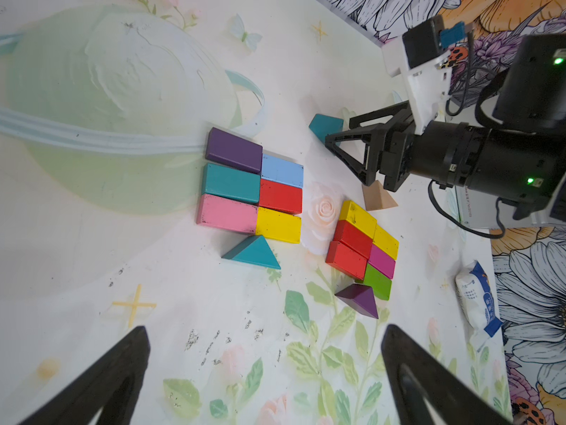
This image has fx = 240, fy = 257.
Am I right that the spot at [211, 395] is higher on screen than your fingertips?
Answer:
no
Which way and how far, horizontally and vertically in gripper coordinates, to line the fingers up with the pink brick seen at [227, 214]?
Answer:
left: 4.1 cm / down: 2.8 cm
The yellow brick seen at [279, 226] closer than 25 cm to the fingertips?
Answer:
yes
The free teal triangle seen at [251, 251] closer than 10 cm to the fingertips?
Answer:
no
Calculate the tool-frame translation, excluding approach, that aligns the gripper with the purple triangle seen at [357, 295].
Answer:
right: 11.2 cm / down: 14.2 cm
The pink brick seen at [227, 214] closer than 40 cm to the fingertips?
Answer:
yes
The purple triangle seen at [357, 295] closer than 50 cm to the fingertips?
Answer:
yes
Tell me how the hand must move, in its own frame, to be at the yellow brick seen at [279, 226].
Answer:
right: 1.2 cm / down: 5.3 cm / forward: 16.9 cm
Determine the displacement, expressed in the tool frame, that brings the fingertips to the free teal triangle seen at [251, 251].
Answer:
left: 1.7 cm / down: 5.4 cm / forward: 12.6 cm
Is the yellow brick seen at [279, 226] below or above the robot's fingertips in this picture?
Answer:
above
